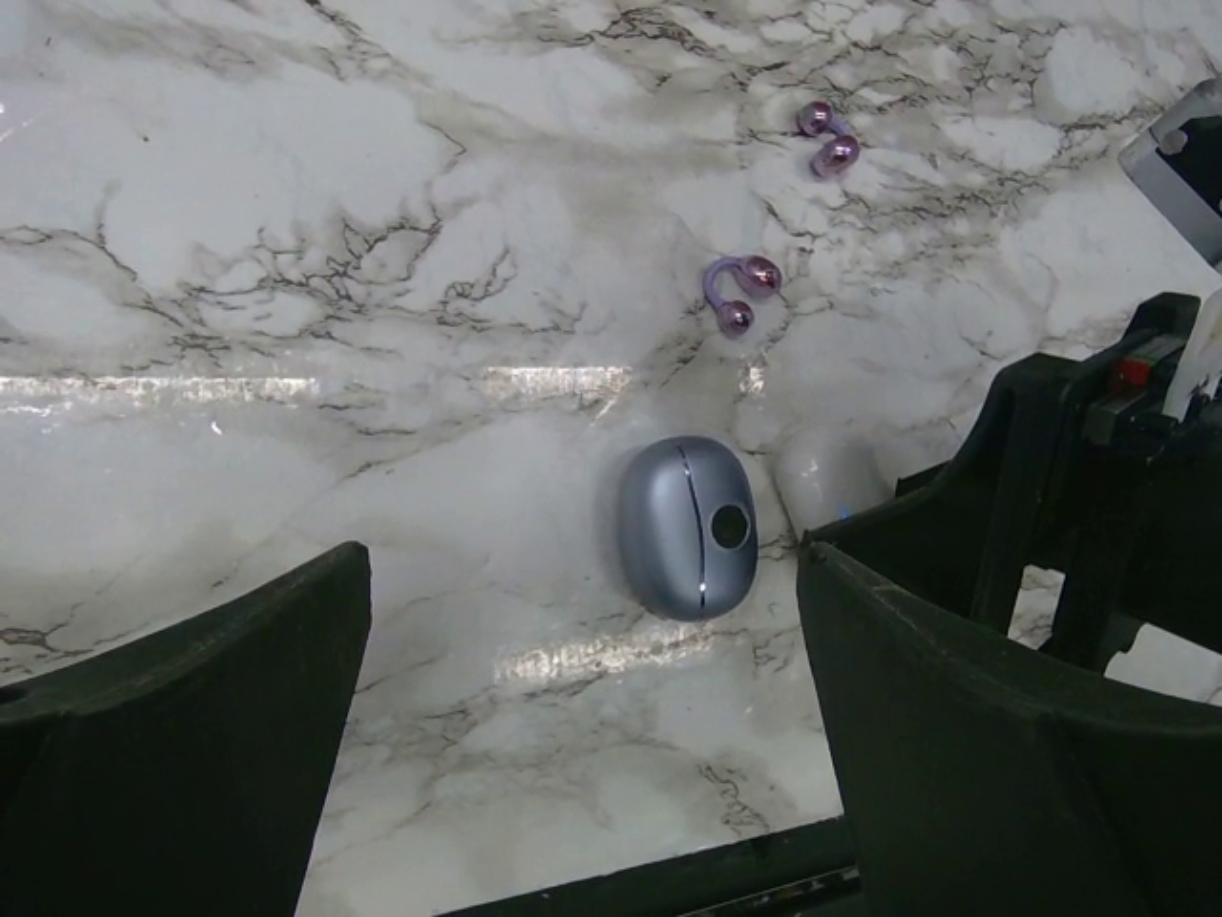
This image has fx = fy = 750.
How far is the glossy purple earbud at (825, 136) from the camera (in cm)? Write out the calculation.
Physical size: about 2.9 cm
Edges: (809, 104), (843, 171)
Apparent size = sqrt((843 - 809)^2 + (171 - 104)^2) = 75 px
Distance = focal length * physical size / apparent size = 750 * 2.9 / 75 = 29.0 cm
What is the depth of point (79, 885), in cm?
7.0
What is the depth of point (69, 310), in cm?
20.5
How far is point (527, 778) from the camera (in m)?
0.251
